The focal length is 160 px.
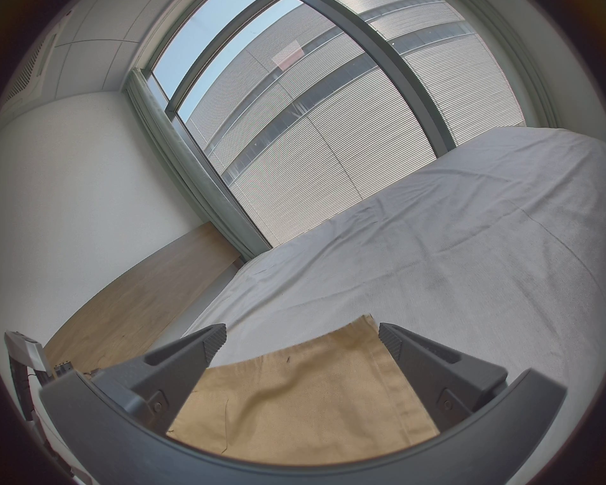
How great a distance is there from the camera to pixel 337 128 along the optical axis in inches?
32.74

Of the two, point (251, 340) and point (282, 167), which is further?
point (282, 167)

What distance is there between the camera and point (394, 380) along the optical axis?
0.13 m

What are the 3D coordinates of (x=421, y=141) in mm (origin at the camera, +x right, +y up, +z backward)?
(684, 582, -728)

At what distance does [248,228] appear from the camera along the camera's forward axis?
119.8 cm

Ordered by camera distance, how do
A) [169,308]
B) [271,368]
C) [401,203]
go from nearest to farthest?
[271,368]
[401,203]
[169,308]

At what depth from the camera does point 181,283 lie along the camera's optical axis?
34.14 inches

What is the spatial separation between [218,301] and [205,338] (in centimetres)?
95.0

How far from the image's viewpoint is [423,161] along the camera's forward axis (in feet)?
2.54

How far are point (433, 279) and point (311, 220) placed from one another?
0.95 m

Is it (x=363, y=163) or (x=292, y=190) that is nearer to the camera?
(x=363, y=163)

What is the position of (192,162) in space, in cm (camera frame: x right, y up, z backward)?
(-82.3, 59.2, -100.6)

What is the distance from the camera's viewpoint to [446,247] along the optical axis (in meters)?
0.24

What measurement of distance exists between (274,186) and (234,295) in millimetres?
741

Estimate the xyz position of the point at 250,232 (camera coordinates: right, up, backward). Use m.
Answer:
(-0.397, 0.074, -1.206)

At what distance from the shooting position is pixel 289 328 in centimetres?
33.0

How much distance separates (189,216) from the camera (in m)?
1.17

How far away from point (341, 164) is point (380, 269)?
0.80 meters

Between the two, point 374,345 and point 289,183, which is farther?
point 289,183

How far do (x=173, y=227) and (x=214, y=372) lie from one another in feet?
3.84

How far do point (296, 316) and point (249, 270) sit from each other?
75.3 cm

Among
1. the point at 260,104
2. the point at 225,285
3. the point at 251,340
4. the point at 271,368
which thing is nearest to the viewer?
the point at 271,368

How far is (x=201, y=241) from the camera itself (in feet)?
3.64
